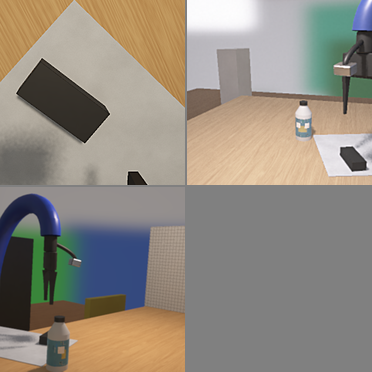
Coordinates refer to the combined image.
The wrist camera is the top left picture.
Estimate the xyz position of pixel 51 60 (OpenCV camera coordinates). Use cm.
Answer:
(-4.5, -3.5, 27.1)

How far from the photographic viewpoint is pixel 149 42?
0.28 meters

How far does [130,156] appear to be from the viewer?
31.4 centimetres

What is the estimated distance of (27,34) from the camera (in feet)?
0.86

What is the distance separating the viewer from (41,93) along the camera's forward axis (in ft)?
0.82

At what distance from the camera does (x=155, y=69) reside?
293 mm

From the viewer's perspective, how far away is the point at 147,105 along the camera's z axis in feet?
0.99

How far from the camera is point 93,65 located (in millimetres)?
279

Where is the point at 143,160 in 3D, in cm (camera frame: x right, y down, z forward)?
(6.0, 8.1, 31.8)

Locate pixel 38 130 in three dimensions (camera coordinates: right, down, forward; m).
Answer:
(-0.063, 0.045, 0.290)

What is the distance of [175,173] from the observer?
0.33 metres

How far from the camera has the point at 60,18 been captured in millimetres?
261
